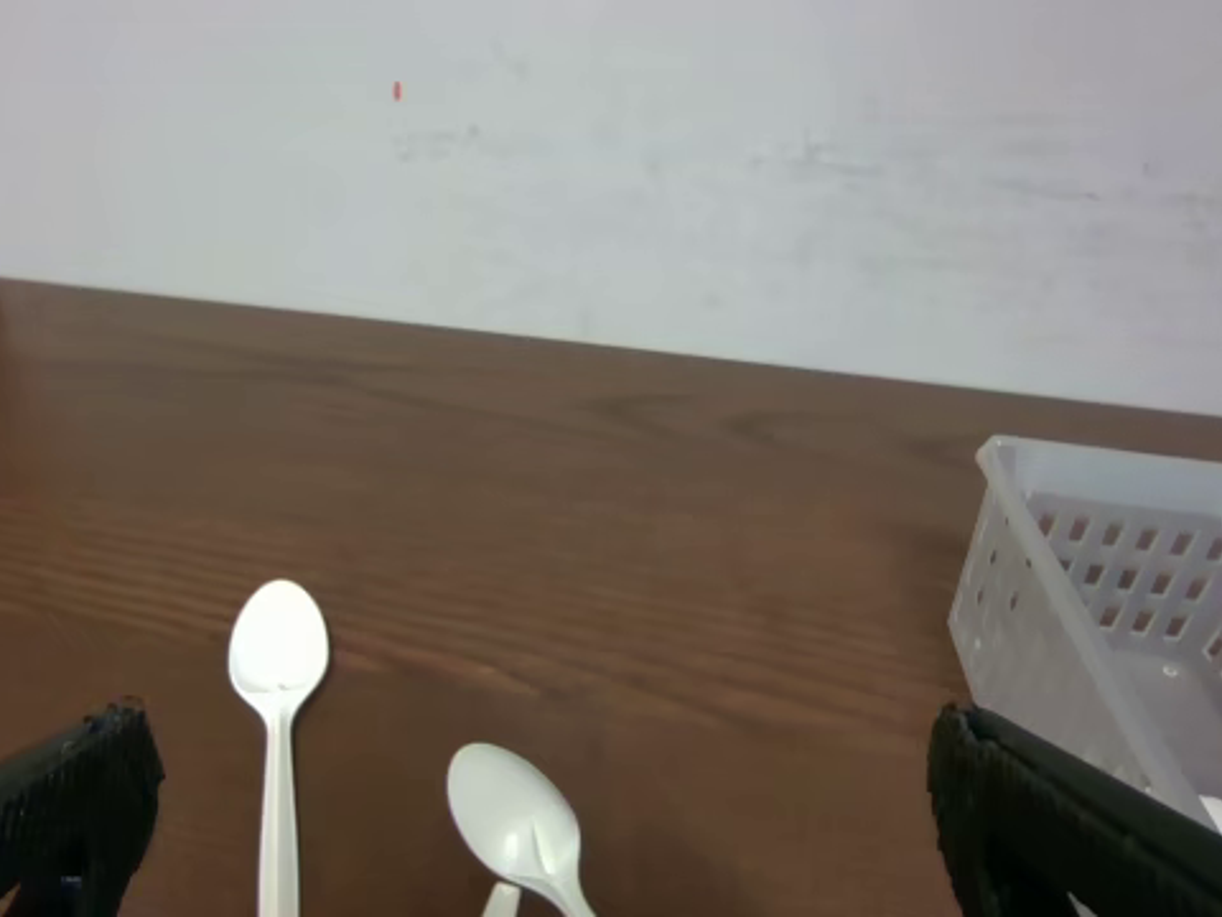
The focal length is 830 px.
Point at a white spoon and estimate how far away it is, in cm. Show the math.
Location: (510, 811)
Edge pixels: (491, 868), (562, 797)
Span in the image = √((562 − 491)² + (868 − 797)²) = 100 px
Physical span ≈ 3.3 cm
Depth = focal length × physical span ÷ span in the image = 830 × 3.3 ÷ 100 = 27.4 cm
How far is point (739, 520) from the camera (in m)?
0.43
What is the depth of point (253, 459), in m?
0.45
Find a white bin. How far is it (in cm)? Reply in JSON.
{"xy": [1149, 612], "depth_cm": 34.5}
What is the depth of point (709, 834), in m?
0.27
